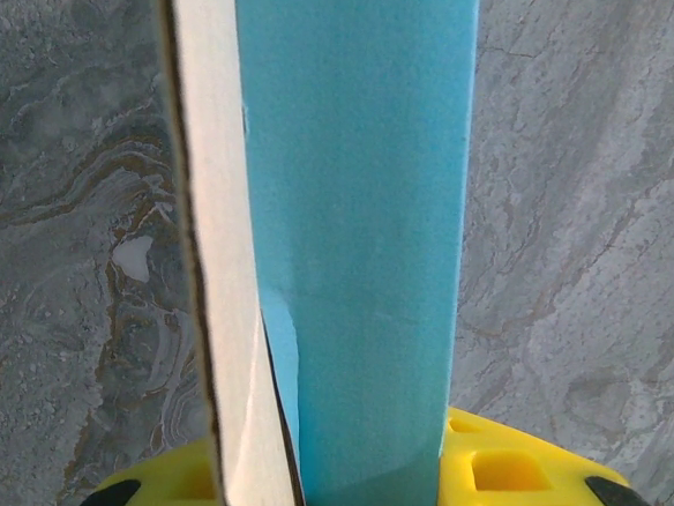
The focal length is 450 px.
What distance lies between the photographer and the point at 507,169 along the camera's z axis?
17.8cm

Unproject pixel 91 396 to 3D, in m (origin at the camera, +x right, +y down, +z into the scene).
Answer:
(-0.122, 0.072, 0.226)

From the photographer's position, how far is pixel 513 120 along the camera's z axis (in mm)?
173

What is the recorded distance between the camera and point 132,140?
0.622ft

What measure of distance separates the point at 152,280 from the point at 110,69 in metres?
0.088

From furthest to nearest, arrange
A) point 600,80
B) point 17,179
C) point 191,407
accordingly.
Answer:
point 191,407, point 17,179, point 600,80

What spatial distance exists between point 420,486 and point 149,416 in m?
0.197

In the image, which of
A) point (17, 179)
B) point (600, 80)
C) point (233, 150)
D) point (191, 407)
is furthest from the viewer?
point (191, 407)

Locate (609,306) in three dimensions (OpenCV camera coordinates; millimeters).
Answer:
(117, 23, 189)

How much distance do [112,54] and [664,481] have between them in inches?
12.20

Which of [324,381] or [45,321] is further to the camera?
[45,321]

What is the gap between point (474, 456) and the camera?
0.068 metres

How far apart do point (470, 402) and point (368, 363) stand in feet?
0.540

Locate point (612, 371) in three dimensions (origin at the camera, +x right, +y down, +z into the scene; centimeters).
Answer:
(12.3, 5.3, 19.6)

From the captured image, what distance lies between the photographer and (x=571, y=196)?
0.586ft

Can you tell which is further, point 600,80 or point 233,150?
point 600,80

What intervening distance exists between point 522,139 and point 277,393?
152 mm

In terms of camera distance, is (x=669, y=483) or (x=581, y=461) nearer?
(x=581, y=461)

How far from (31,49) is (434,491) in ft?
0.702

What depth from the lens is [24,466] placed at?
24.1 centimetres

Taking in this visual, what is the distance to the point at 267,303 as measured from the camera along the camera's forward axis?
6.0 centimetres

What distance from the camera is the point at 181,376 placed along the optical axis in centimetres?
21.8

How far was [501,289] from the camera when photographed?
191 mm
